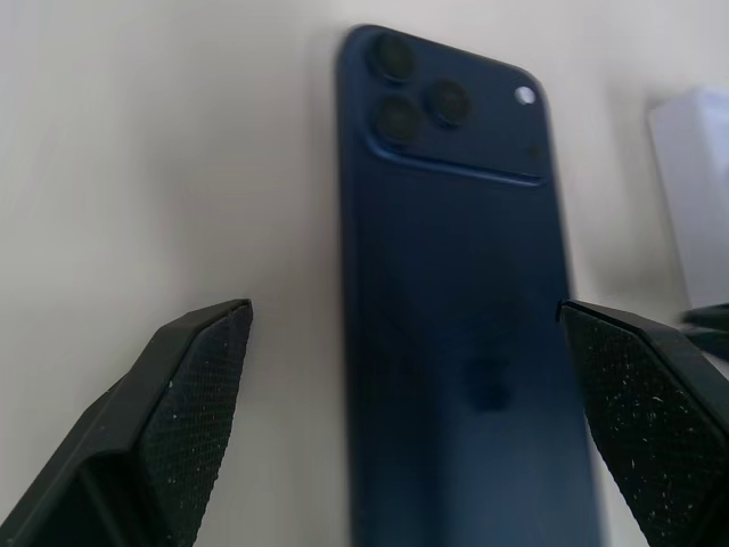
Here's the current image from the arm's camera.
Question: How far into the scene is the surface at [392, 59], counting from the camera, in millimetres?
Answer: 121 millimeters

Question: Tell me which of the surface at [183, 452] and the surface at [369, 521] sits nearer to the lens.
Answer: the surface at [183, 452]

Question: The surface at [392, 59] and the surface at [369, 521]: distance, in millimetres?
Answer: 115 millimeters

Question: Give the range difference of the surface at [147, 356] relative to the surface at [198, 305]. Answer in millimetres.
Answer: -28 millimeters

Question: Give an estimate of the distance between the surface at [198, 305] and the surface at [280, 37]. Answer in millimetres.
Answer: 73 millimeters

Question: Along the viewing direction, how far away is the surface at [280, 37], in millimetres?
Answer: 116 millimeters

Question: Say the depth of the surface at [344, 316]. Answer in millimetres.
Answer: 107 millimeters

